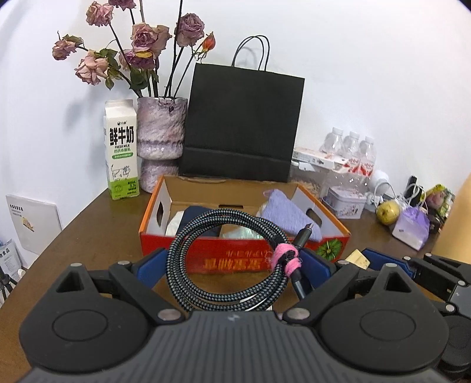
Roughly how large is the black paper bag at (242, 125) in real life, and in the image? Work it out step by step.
Real size ≈ 24.9 cm
Opposite edges: (186, 118), (296, 132)
Size in the image = √((296 - 186)² + (132 - 118)²) = 111 px
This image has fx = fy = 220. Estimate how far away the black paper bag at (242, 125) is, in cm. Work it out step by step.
Depth = focal length × real size / size in the image = 220 × 24.9 / 111 = 49.4 cm
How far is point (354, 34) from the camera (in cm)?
45.6
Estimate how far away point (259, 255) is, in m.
0.306
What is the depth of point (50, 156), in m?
0.587
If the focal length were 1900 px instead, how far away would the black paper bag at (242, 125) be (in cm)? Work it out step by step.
Depth = focal length × real size / size in the image = 1900 × 24.9 / 111 = 426.2 cm
